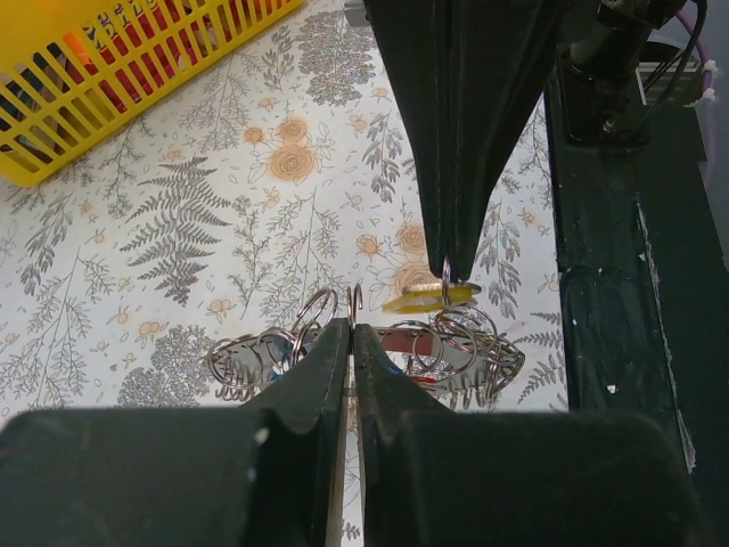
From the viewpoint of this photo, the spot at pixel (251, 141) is 0.437 metres away.
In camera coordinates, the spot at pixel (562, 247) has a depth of 0.360 metres.
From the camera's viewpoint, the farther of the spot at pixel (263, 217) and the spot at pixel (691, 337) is the spot at pixel (263, 217).
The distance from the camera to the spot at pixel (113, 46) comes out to 0.391 metres.
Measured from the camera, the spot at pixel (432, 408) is 0.079 metres away.
